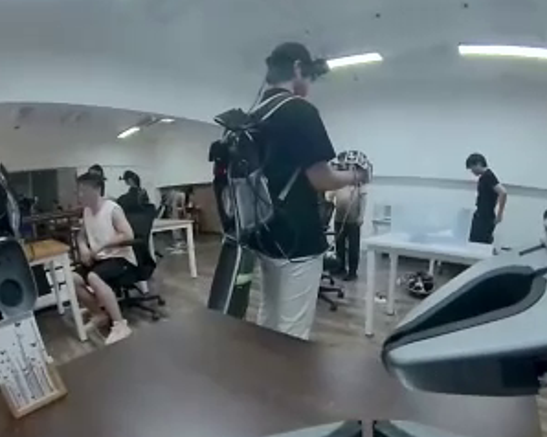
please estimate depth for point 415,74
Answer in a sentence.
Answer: I'd estimate 3.912m.
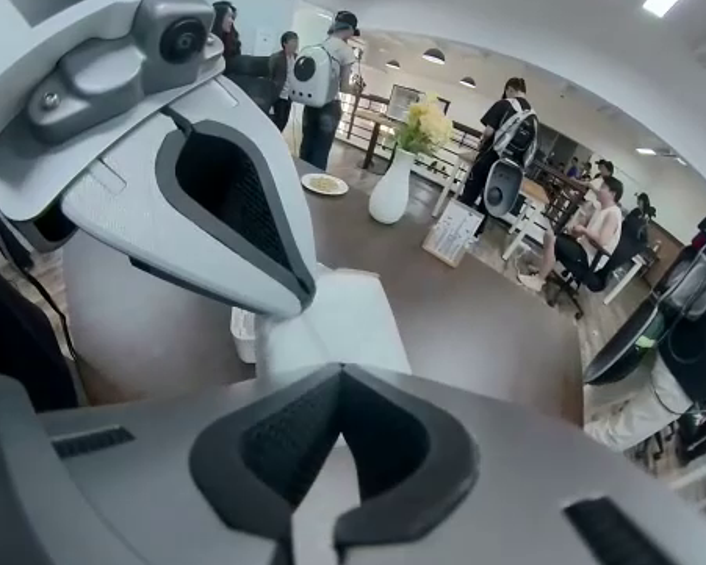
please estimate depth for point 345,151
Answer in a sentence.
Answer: I'd estimate 3.690m.
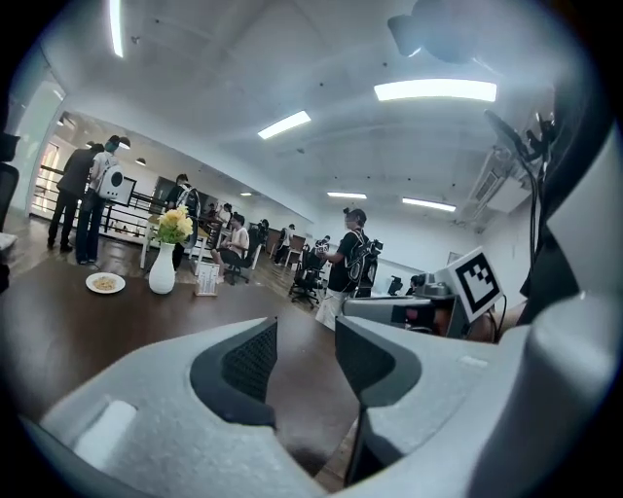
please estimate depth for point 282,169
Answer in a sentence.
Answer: I'd estimate 4.271m.
